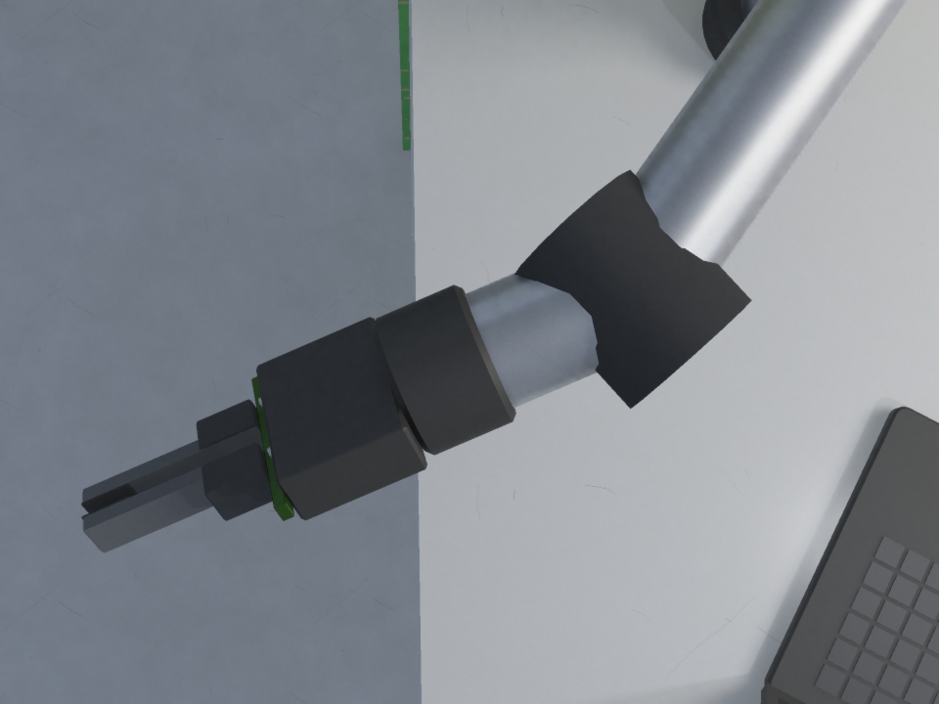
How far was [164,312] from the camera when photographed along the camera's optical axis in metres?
1.674

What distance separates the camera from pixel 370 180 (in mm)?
1710

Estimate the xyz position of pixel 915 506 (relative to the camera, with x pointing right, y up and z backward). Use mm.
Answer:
(303, -106, -894)

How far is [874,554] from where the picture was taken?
0.888 m

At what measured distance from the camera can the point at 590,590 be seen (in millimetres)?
890

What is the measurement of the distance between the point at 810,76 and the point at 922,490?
414 mm

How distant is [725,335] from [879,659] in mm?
241

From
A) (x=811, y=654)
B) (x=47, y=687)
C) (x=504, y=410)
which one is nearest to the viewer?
(x=504, y=410)

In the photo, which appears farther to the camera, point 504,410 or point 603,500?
point 603,500

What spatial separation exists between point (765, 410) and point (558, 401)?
145 millimetres

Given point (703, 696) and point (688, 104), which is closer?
point (688, 104)

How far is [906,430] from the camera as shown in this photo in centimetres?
90.2

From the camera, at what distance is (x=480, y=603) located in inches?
34.85

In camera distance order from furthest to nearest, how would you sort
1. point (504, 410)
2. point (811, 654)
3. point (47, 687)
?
point (47, 687) > point (811, 654) > point (504, 410)

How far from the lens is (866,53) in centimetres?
59.5

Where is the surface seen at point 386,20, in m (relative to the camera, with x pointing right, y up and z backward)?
(-0.110, 0.441, -1.743)

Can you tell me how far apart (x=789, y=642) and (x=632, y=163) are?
34.8 cm

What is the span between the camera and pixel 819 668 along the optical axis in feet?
2.874

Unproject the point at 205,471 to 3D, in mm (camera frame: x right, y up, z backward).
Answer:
(-119, -54, -594)

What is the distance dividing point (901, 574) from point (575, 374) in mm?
412

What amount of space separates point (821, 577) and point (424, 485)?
27.4 cm

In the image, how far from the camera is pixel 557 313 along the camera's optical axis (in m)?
0.574
